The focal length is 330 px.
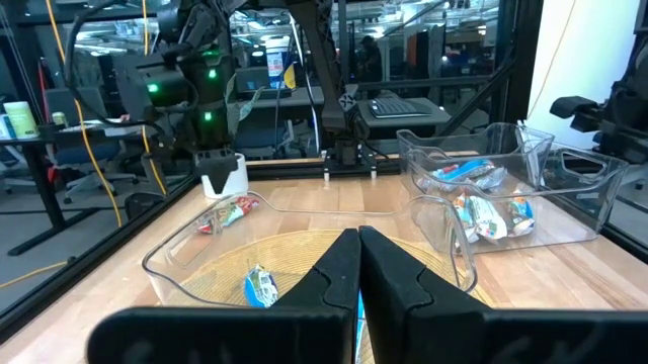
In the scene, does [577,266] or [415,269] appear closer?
[415,269]

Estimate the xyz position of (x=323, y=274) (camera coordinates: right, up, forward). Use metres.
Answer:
(-0.001, -0.019, 0.071)

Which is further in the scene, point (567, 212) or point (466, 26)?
point (466, 26)

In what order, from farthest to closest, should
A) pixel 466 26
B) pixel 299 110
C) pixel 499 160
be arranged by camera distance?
pixel 466 26
pixel 299 110
pixel 499 160

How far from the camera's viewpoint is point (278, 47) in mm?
1389

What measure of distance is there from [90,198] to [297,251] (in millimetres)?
3802

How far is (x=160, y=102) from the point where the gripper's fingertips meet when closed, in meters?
0.391

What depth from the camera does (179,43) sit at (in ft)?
1.390

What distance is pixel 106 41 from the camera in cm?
324.0

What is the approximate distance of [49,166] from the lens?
2.924m

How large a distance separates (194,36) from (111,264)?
0.338 metres

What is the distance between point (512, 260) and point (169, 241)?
0.488 meters

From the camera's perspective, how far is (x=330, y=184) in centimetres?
73.5

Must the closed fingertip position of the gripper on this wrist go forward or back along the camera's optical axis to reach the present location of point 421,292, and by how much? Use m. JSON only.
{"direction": "back", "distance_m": 0.046}

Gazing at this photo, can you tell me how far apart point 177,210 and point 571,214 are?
2.182 ft

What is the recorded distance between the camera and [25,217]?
2989mm

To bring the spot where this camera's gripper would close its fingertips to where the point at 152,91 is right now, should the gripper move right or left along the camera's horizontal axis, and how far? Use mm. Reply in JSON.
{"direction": "left", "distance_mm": 221}

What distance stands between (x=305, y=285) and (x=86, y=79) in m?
4.231

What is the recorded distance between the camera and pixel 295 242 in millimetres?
493

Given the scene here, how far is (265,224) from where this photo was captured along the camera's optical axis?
0.562m

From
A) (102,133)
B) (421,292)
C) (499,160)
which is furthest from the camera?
(102,133)

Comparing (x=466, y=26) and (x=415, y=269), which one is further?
(x=466, y=26)

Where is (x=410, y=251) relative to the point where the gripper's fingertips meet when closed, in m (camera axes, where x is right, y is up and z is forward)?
(0.104, -0.072, 0.340)

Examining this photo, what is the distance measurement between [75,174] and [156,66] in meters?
4.114

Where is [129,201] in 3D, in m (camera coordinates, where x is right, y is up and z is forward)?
(-0.388, -0.033, 0.638)

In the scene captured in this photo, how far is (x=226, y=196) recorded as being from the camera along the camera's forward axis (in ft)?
2.249

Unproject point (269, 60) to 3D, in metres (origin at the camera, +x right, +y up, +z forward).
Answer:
(-0.248, 0.540, 1.412)
